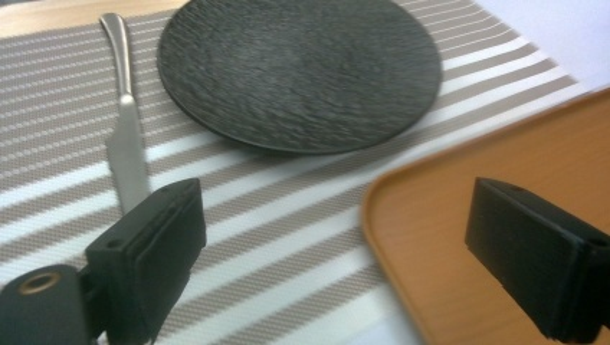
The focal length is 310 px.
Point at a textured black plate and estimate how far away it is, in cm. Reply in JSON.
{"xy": [304, 75], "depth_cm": 23.5}
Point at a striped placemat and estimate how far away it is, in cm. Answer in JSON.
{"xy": [288, 286], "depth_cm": 15.7}
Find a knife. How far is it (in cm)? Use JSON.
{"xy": [124, 143], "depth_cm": 19.7}
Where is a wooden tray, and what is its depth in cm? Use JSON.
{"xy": [547, 154], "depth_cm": 21.6}
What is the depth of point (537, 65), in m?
0.278
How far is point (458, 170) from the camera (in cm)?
20.2
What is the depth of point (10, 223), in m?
0.162
